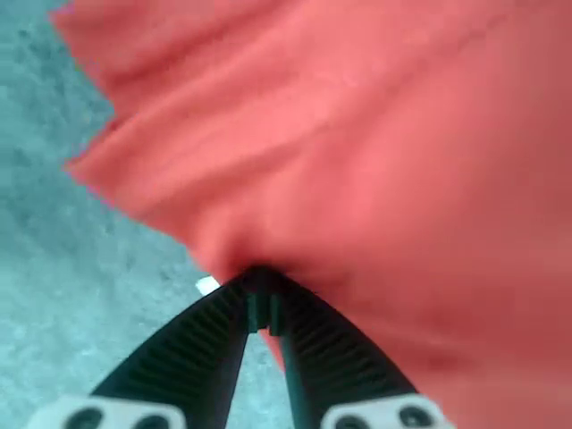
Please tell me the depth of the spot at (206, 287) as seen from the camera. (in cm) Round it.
13 cm
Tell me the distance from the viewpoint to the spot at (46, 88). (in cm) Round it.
10 cm
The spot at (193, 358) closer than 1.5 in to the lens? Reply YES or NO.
NO
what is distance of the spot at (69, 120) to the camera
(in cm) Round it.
10 cm
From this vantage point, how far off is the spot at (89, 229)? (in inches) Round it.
5 in
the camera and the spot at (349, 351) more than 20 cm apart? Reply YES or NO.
NO
